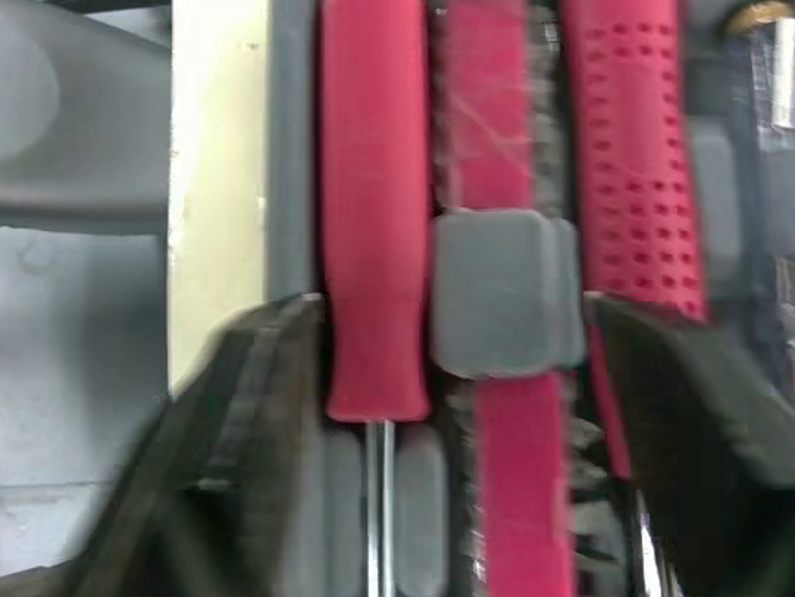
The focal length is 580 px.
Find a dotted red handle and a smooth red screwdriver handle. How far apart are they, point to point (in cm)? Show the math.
Dotted red handle: pixel (631, 146), depth ≈ 11.1 cm
Smooth red screwdriver handle: pixel (373, 190), depth ≈ 11.2 cm
Difference across the image ≈ 5.0 cm
Depth difference = 11.2 − 11.1 = 0.1 cm
Distance = √(difference across the image² + depth difference²) = √(5.0² + 0.1²) = 5.0 cm
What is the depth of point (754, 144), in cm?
11.4
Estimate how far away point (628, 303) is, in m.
0.101
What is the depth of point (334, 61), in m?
0.115
